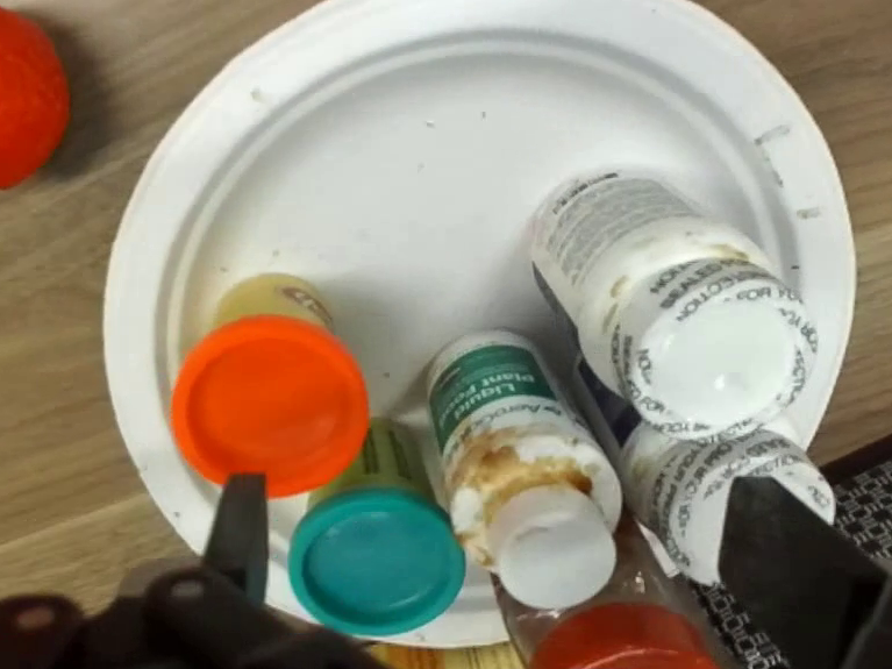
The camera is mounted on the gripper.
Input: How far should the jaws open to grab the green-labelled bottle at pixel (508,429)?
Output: approximately 4.0cm
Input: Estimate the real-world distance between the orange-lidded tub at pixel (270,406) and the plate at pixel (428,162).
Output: approximately 8.5cm
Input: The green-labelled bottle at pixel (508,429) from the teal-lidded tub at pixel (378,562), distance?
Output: approximately 5.4cm
